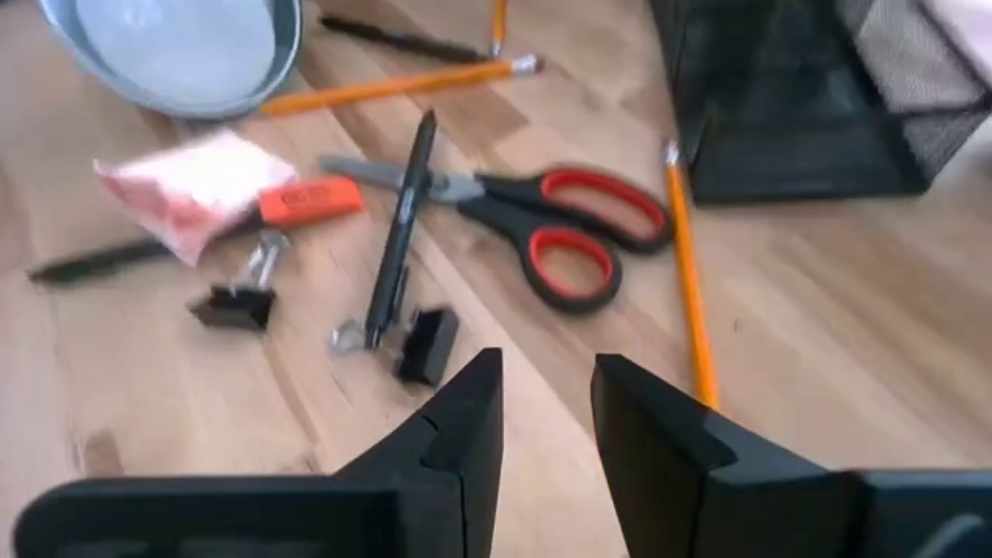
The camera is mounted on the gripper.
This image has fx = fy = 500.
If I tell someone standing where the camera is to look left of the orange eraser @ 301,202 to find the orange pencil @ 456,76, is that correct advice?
no
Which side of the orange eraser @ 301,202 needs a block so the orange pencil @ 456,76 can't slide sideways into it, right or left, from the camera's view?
right
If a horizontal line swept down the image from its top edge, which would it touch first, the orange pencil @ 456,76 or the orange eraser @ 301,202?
the orange pencil
